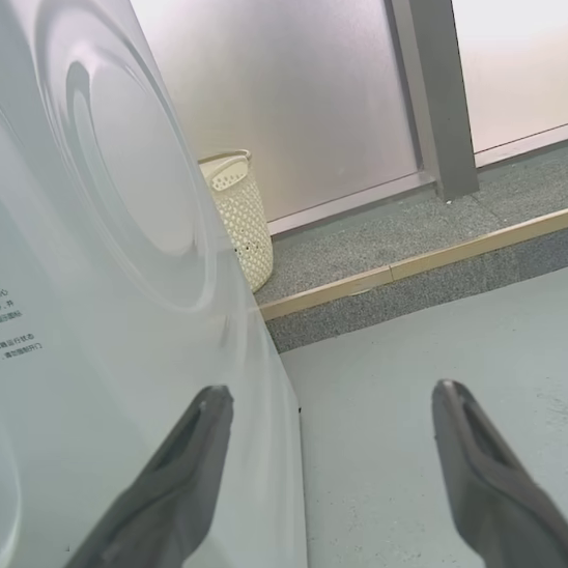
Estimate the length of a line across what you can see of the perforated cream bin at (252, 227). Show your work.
Actual size ≈ 26.6 cm
Opposite edges: (221, 153), (272, 274)
Size in the image = √((272 − 221)² + (274 − 153)²) = 131 px
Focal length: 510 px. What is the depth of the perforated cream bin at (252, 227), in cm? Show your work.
Distance = focal length × actual size / size in the image = 510 × 26.6 / 131 = 103.6 cm
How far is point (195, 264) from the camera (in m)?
0.52
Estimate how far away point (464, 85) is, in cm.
118.8
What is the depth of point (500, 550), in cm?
8.0
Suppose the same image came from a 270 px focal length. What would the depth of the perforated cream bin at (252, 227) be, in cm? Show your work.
Distance = focal length × actual size / size in the image = 270 × 26.6 / 131 = 54.8 cm
